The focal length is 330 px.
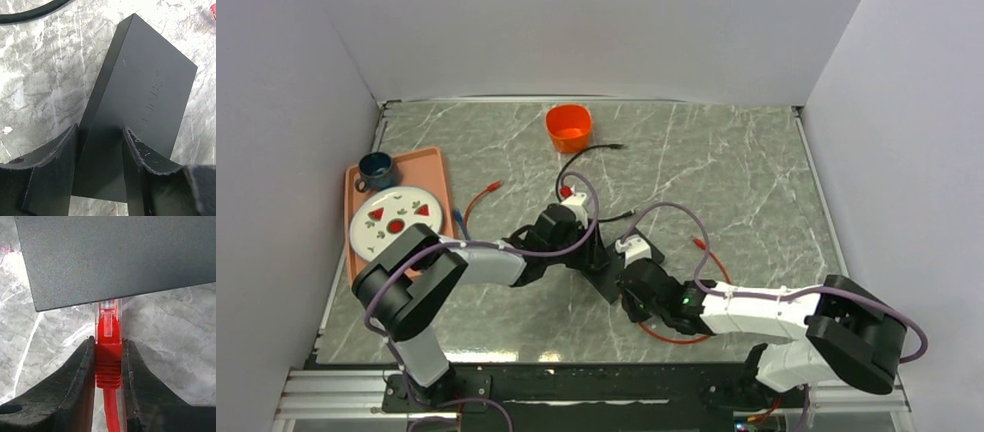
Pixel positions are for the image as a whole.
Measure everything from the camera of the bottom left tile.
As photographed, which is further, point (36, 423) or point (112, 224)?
point (112, 224)

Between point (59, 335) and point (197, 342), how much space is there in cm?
6.5

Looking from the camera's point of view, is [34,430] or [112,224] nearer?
[34,430]

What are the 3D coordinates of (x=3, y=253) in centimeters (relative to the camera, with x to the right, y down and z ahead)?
(-4.9, -3.4, 15.9)

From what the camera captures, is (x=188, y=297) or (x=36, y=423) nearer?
(x=36, y=423)

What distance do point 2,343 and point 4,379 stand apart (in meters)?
0.02

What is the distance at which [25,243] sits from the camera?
0.424ft

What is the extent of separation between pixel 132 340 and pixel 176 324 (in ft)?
0.07

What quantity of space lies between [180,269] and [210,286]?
30mm

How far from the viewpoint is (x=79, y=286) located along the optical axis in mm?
130

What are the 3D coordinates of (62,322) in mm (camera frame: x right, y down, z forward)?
(-22, -1, 161)

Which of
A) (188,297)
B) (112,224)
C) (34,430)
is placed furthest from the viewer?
(188,297)

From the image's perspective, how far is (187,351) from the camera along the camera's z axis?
15.4 centimetres

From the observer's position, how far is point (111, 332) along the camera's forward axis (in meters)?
0.14

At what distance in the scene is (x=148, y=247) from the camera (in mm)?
122

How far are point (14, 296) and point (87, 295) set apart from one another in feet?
0.16

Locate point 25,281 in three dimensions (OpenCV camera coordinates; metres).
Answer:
(-0.040, -0.020, 0.160)

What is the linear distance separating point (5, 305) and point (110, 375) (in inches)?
2.48

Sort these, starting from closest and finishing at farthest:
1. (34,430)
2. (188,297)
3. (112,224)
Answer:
1. (34,430)
2. (112,224)
3. (188,297)

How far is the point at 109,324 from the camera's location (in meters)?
0.14

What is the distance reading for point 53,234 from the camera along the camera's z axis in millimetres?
127

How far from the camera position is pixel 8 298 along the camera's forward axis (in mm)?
163

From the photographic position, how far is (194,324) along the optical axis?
0.15 metres
